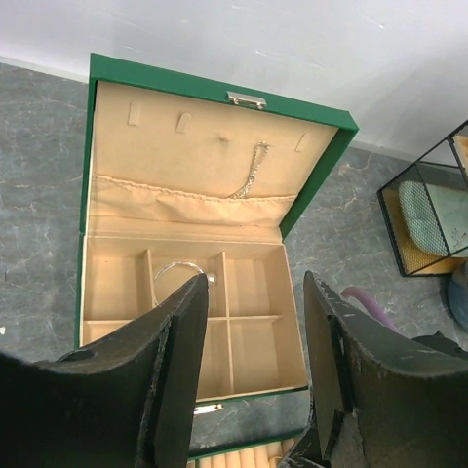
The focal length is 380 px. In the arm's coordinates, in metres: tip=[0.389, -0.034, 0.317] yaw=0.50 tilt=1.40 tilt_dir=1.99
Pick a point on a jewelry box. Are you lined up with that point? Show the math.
Jewelry box: at (205, 170)
Where the gripper would land if lowered vertically: (141, 382)
Error right in the image ≈ 0.018 m
Error up in the image ≈ 0.178 m
Image right, in the arm's axes = (cos(yaw), sin(yaw)) = (cos(0.50), sin(0.50)) = (0.878, 0.479)
Image up, in the arm's axes = (-sin(yaw), cos(yaw)) = (-0.479, 0.878)
Move = error right × image right + error up × image up = 0.018 × (0.878, 0.479) + 0.178 × (-0.479, 0.878) = (-0.069, 0.165) m
Target = tip + move = (0.389, -0.034) + (-0.069, 0.165) = (0.320, 0.131) m
Distance to move = √((-0.069)² + 0.165²) = 0.179 m
Lined up (within 0.02 m)? 0.179 ≥ 0.02, so no
